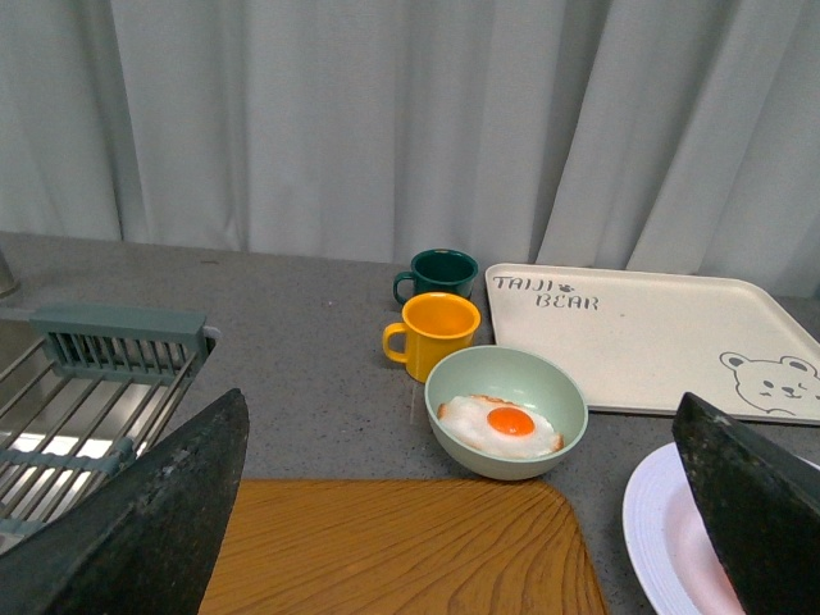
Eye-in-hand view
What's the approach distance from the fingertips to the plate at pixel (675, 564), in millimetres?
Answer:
134 mm.
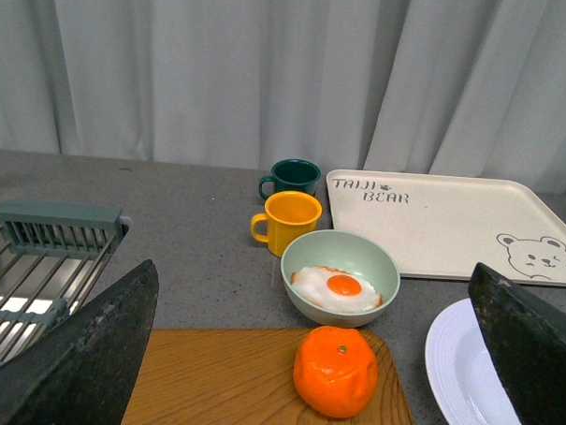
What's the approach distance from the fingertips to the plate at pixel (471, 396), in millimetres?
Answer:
133 mm.
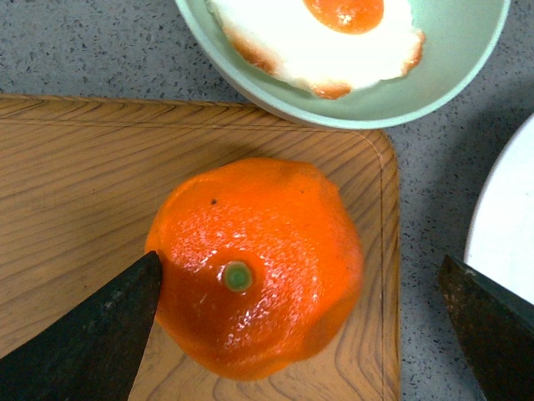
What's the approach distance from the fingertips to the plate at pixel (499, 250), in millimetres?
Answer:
46 mm.
